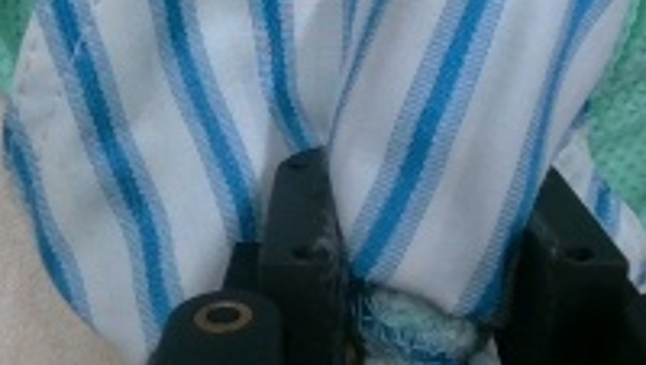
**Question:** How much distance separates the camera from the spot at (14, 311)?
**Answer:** 11.3 centimeters.

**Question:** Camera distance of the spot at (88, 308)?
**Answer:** 9.4 centimeters.

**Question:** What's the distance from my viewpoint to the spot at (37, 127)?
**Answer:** 9.2 centimeters.

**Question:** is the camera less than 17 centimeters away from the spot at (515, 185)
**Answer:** Yes.

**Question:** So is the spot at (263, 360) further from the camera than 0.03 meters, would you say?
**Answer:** Yes.

